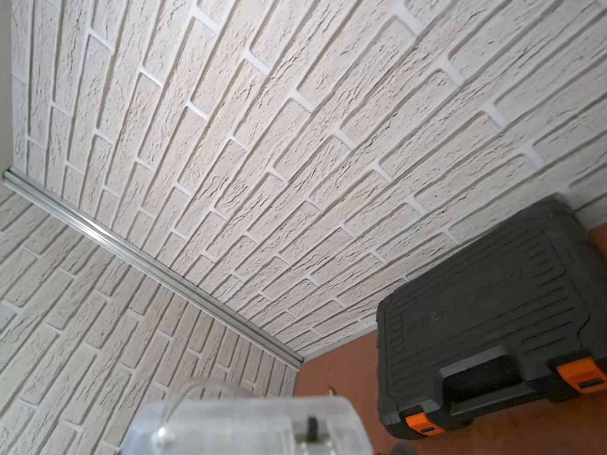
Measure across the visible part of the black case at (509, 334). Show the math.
True size ≈ 27.1 cm
Edges: (483, 236), (527, 401)
Size in pixels = √((527 - 483)² + (401 - 236)²) = 171 px
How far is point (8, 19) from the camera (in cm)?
66.6
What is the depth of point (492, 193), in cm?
57.3
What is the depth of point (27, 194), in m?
0.91
